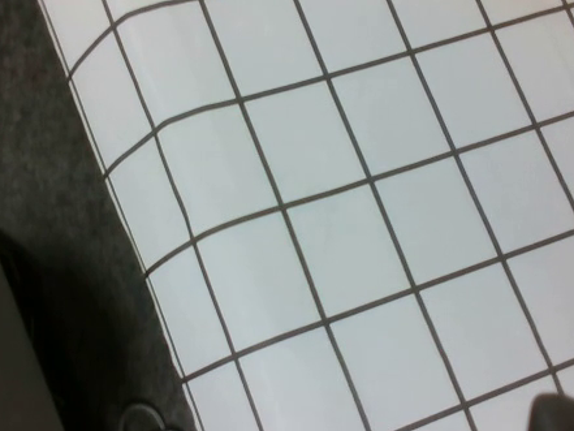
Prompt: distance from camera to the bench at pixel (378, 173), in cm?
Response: ~33.8 cm

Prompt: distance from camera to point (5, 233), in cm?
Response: ~80.6 cm

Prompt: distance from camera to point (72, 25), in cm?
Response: ~33.4 cm

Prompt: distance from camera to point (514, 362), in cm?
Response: ~32.9 cm

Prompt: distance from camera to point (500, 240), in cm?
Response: ~34.1 cm

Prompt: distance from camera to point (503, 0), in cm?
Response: ~36.9 cm

